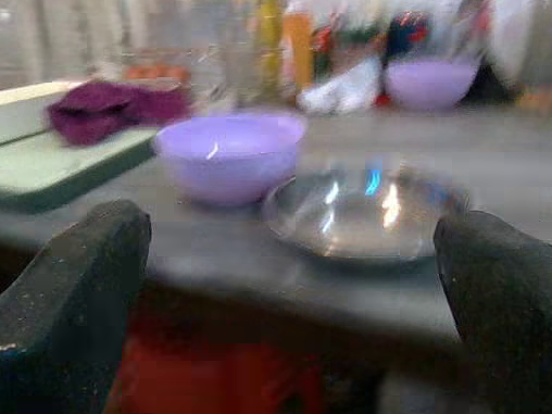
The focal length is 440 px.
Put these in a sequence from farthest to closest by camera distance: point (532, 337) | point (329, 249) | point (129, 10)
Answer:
1. point (129, 10)
2. point (329, 249)
3. point (532, 337)

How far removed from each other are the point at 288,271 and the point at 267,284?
2.0 cm

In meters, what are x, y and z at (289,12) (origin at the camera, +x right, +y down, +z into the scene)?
(0.022, -0.327, 0.737)

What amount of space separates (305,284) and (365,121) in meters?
0.432

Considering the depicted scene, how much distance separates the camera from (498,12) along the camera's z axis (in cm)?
73.1

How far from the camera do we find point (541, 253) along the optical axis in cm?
7.5

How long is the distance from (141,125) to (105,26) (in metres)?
0.550

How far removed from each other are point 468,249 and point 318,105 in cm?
67.9

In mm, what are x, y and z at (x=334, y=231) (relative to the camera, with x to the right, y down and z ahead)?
(48, 21, 370)

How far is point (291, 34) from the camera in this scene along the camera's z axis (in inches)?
29.22

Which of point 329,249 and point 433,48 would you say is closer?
point 329,249

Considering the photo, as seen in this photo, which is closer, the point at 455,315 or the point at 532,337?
the point at 532,337

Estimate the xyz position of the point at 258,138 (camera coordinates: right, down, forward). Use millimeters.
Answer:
(-20, -74, 478)

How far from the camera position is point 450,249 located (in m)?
0.097

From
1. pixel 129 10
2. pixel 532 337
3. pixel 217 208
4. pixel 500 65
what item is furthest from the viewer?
pixel 129 10

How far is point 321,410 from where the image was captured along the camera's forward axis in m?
0.885

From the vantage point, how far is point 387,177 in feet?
1.324

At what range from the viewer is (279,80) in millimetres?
891

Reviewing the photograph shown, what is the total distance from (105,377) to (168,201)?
1.226 feet

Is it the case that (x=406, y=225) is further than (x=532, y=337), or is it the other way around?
(x=406, y=225)

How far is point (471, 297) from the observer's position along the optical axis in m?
0.087

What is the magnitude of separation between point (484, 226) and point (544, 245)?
0.013 metres

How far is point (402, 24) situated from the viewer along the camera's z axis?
31.46 inches
